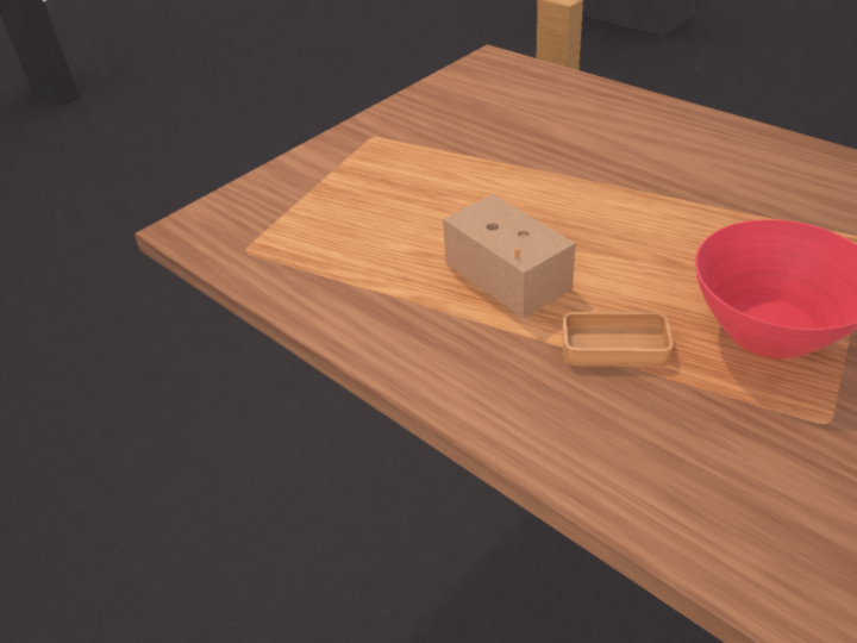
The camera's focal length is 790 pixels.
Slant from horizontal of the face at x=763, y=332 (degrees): 69
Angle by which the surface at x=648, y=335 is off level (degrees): 0
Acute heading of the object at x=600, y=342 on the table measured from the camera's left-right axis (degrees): 5
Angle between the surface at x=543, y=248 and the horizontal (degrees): 0
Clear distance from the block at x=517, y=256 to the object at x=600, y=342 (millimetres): 42
